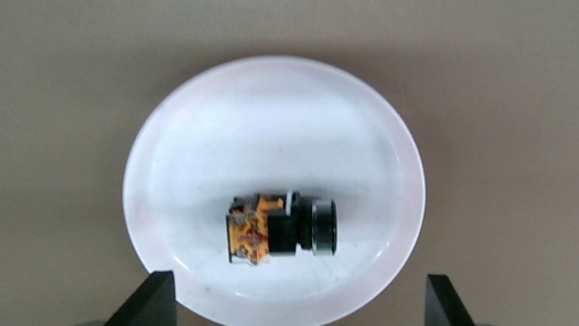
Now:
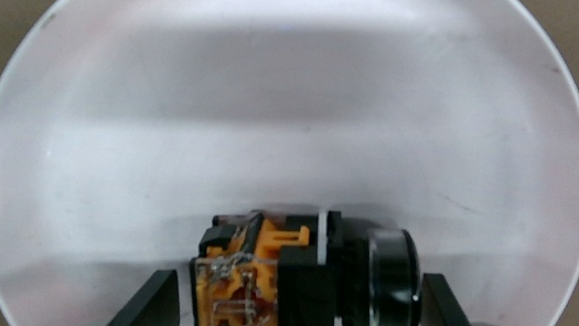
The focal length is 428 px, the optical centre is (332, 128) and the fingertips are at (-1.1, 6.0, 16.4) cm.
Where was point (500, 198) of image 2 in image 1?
[383, 183]
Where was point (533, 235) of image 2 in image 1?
[402, 202]
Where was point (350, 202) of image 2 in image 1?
[304, 187]
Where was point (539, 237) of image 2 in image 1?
[405, 203]
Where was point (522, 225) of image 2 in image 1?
[397, 197]
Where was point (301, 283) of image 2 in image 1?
[279, 226]
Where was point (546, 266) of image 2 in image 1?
[408, 218]
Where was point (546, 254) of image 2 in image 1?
[408, 211]
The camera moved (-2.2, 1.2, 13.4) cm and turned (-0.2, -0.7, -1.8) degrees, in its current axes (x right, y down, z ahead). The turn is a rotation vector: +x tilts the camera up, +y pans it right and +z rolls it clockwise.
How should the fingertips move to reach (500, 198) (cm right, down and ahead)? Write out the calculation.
In image 1: (383, 183)
Lens distortion: small
Without the rotation = (383, 183) rotated by (0.2, 0.7, 1.8) degrees = (387, 183)
Shift in x = 387 - 500 = -113 px
Pixels from centre = 387 - 332 = 55 px
Depth = (focal length * move right - pixels from centre * move ahead) / shift = (428 * (-2.2) - 55 * 13.4) / (-113) = (-941.6 - 737) / (-113) = -1678.6 / (-113) = 14.9 cm
Right of the camera = (x - centre x) * depth / focal length = (500 - 332) * 14.9 / 428 = 5.8 cm
Down from the camera = (y - centre y) * depth / focal length = (198 - 128) * 14.9 / 428 = 2.4 cm
Offset = (right, down, depth) - fingertips = (5.8, 2.4, 14.9) - (-1.1, 6.0, 16.4) = (6.9, -3.6, -1.5) cm
Between the fingers? no
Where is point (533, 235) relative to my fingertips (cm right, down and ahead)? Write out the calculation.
In image 1: (402, 202)
Lens distortion: small
Without the rotation = (402, 202) rotated by (0.2, 0.7, 1.8) degrees = (405, 203)
Shift in x = 405 - 533 = -128 px
Pixels from centre = 405 - 332 = 73 px
Depth = (focal length * move right - pixels from centre * move ahead) / shift = (428 * (-2.2) - 73 * 13.4) / (-128) = (-941.6 - 978.2) / (-128) = -1919.8 / (-128) = 15.0 cm
Right of the camera = (x - centre x) * depth / focal length = (533 - 332) * 15.0 / 428 = 7.0 cm
Down from the camera = (y - centre y) * depth / focal length = (235 - 128) * 15.0 / 428 = 3.8 cm
Offset = (right, down, depth) - fingertips = (7.0, 3.8, 15.0) - (-1.1, 6.0, 16.4) = (8.1, -2.2, -1.4) cm
Between the fingers? no
